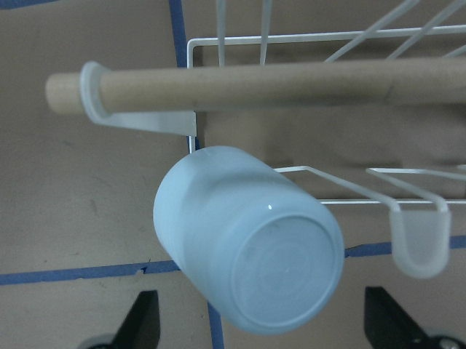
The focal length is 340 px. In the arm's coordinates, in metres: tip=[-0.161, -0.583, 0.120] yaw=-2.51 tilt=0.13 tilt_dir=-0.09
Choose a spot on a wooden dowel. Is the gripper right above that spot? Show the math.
Wooden dowel: pixel (291, 83)
Where the gripper would land: (260, 298)
Offset right in the image ≈ 0.013 m
Offset up in the image ≈ 0.087 m
Image right, in the arm's axes = (cos(yaw), sin(yaw)) = (cos(-2.51), sin(-2.51)) = (-0.807, -0.590)
Image up, in the arm's axes = (-sin(yaw), cos(yaw)) = (0.590, -0.807)
Move = offset right × image right + offset up × image up = 0.013 × (-0.807, -0.590) + 0.087 × (0.590, -0.807) = (0.041, -0.078) m
Target = tip + move = (-0.161, -0.583) + (0.041, -0.078) = (-0.120, -0.661) m
Length of the move = √(0.041² + (-0.078)²) = 0.088 m
Lined up (within 0.02 m)? 0.088 ≥ 0.02, so no
